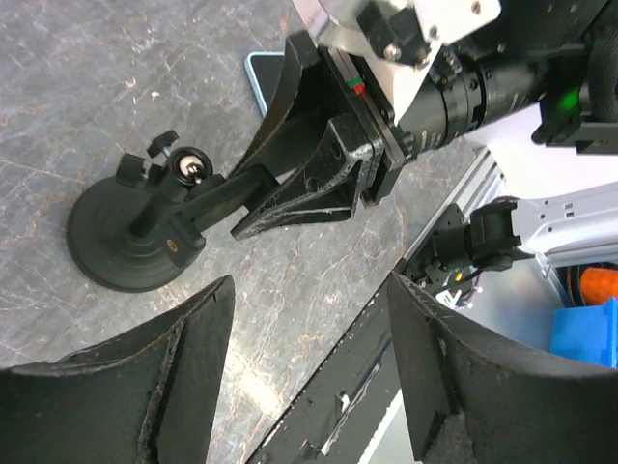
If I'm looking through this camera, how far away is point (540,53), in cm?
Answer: It's roughly 17.3 cm from the lens.
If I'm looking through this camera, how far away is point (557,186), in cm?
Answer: It's roughly 75.6 cm from the lens.
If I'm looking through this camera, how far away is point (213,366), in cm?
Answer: It's roughly 11.8 cm from the lens.
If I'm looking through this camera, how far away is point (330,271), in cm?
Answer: It's roughly 48.4 cm from the lens.
